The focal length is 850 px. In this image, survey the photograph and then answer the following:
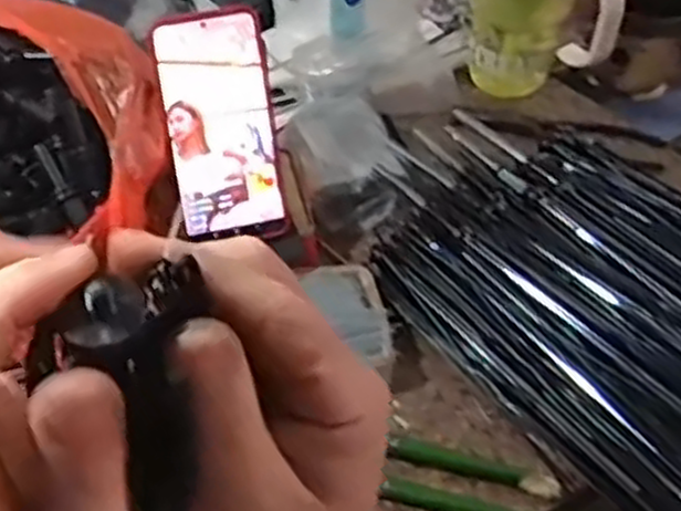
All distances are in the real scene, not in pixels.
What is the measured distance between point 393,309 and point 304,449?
41.4cm

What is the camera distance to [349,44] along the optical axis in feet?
2.652

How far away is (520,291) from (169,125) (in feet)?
0.872

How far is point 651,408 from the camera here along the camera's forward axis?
56.6 cm

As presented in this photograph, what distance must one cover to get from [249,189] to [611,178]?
297 millimetres

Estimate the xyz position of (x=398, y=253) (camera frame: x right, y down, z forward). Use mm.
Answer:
(40, -3, 655)

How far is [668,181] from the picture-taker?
727 millimetres

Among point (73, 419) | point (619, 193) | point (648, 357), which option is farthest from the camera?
point (619, 193)

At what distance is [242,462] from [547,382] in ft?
1.358

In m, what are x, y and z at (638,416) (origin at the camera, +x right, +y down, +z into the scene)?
(0.174, 0.092, 0.572)

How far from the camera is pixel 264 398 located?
0.718 ft

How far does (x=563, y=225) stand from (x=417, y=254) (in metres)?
0.104

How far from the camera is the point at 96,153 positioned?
0.567 m

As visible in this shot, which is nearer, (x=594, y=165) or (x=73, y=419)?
(x=73, y=419)

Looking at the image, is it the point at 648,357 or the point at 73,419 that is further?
the point at 648,357

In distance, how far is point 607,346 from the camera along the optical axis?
58.6 cm

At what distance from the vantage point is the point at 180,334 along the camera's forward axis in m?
0.193

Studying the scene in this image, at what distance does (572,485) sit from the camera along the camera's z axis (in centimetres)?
57.5

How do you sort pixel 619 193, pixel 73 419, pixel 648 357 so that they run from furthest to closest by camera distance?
1. pixel 619 193
2. pixel 648 357
3. pixel 73 419

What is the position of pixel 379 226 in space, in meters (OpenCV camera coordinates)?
(0.029, -0.026, 0.703)

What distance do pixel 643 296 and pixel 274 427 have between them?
43.0 centimetres

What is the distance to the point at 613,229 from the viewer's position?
2.135 feet
